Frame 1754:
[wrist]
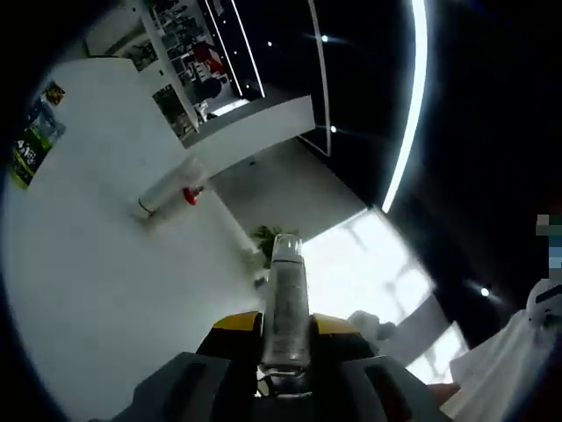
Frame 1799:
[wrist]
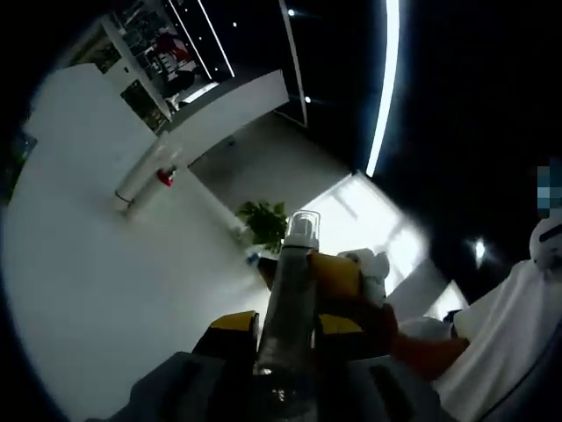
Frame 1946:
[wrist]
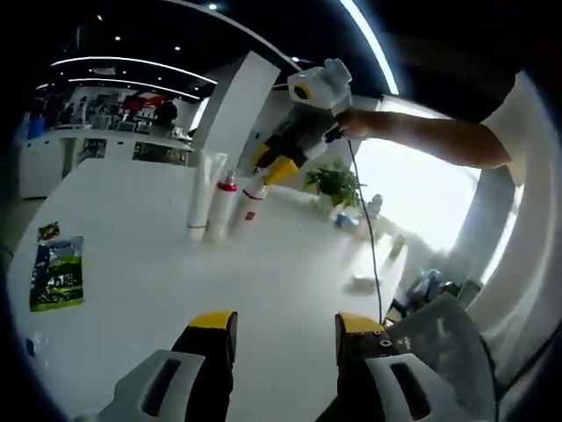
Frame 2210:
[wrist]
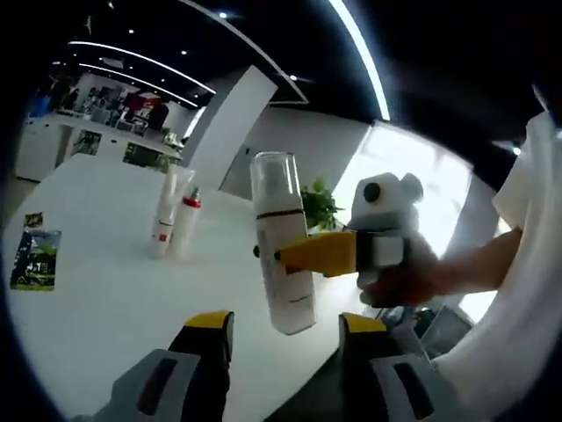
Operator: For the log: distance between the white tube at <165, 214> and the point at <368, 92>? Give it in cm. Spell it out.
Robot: two hundred eighty-nine centimetres
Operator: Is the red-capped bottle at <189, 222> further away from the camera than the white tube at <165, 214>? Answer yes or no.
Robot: yes
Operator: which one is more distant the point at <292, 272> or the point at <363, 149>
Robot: the point at <363, 149>
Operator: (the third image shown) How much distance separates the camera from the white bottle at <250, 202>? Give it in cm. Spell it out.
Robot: twenty-six centimetres
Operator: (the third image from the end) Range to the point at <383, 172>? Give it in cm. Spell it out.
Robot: two hundred fifty-one centimetres
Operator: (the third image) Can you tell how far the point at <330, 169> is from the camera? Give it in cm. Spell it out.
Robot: one hundred twelve centimetres
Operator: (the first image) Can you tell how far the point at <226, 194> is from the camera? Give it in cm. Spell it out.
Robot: three hundred twenty-four centimetres
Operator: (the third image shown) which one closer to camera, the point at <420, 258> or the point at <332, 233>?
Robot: the point at <332, 233>
